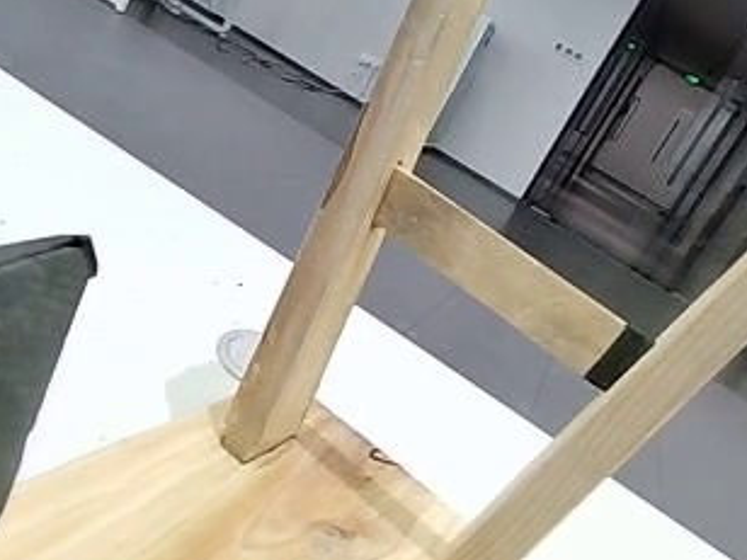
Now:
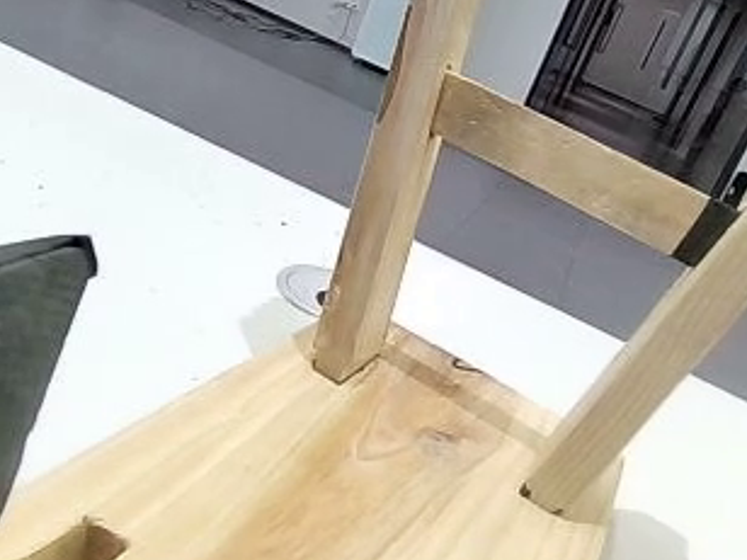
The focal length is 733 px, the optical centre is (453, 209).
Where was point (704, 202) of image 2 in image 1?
[620, 328]
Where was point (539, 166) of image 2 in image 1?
[471, 270]
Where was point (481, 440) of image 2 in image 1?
[378, 539]
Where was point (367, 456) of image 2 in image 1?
[251, 545]
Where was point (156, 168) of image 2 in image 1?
[123, 214]
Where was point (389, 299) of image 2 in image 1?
[311, 382]
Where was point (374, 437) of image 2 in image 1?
[265, 525]
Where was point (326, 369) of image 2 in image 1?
[233, 446]
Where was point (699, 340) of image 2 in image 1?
[599, 467]
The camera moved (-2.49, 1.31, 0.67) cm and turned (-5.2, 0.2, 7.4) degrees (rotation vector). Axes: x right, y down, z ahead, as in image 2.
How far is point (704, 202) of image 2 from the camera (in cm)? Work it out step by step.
Match in image 1: (620, 328)
Lens distortion: small
With the camera's turn undone = (620, 328) rotated by (5.2, -0.2, -7.4) degrees = (625, 239)
Disparity in x = 625 - 704 = -79 px
Pixels from centre = 625 - 453 = 172 px
Depth = (focal length * move right - pixels from centre * move ahead) / disparity = (733 * (-2.49) - 172 * 0.67) / (-79) = (-1825.17 - 115.24) / (-79) = -1940.41 / (-79) = 24.6 cm
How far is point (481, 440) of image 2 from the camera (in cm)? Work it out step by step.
Match in image 1: (378, 539)
Lens distortion: small
With the camera's turn undone = (378, 539) rotated by (5.2, -0.2, -7.4) degrees = (416, 469)
Disparity in x = 416 - 481 = -65 px
Pixels from centre = 416 - 453 = -37 px
Depth = (focal length * move right - pixels from centre * move ahead) / disparity = (733 * (-2.49) - (-37) * 0.67) / (-65) = (-1825.17 - (-24.79)) / (-65) = -1800.38 / (-65) = 27.7 cm
